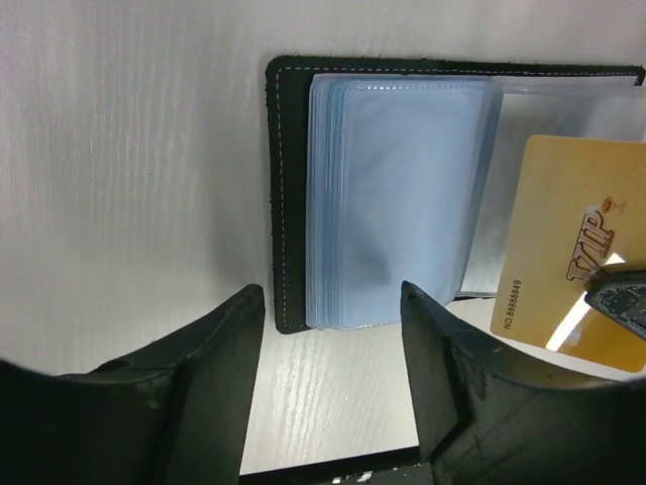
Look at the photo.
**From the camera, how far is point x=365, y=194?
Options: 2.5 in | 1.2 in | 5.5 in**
5.5 in

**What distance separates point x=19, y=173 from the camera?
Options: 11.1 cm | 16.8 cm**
11.1 cm

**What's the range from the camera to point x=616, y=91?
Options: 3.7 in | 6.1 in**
6.1 in

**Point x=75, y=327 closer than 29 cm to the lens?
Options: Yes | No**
Yes

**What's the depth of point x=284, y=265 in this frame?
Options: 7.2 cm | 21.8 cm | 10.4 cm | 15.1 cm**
15.1 cm

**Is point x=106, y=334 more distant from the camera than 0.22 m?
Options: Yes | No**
No

